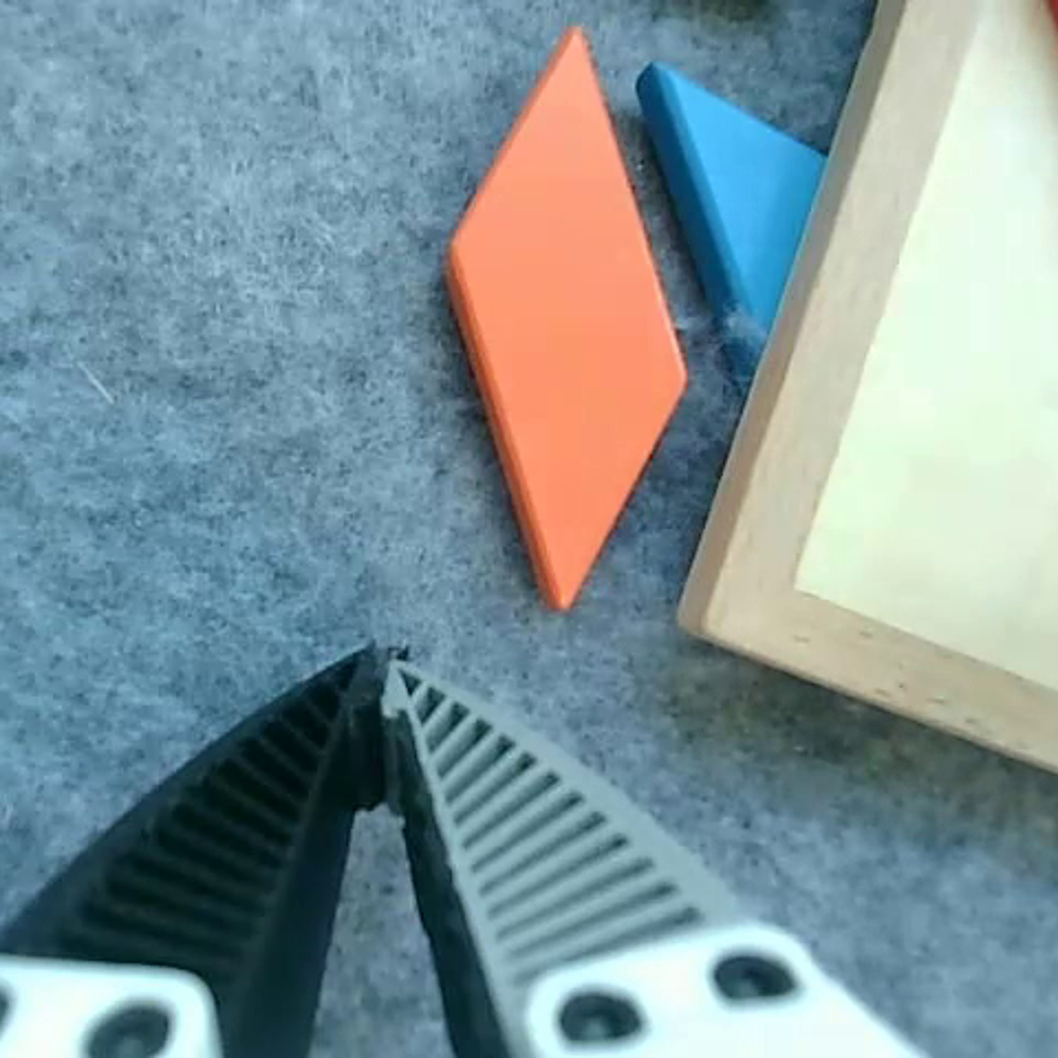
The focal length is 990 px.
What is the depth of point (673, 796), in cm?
13.5
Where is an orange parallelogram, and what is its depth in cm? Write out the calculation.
Location: (556, 287)
Edge pixels: (467, 349), (661, 291)
Apparent span = sqrt((661 - 467)^2 + (349 - 291)^2) = 202 px
True span ≈ 2.6 cm
Distance = focal length * true span / apparent span = 990 * 2.6 / 202 = 12.7 cm
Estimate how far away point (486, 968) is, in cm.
7.7
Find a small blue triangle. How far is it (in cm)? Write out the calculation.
Location: (741, 181)
Edge pixels: (684, 229), (819, 180)
Apparent span = sqrt((819 - 684)^2 + (229 - 180)^2) = 144 px
True span ≈ 1.9 cm
Distance = focal length * true span / apparent span = 990 * 1.9 / 144 = 13.1 cm
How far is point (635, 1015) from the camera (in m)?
0.069
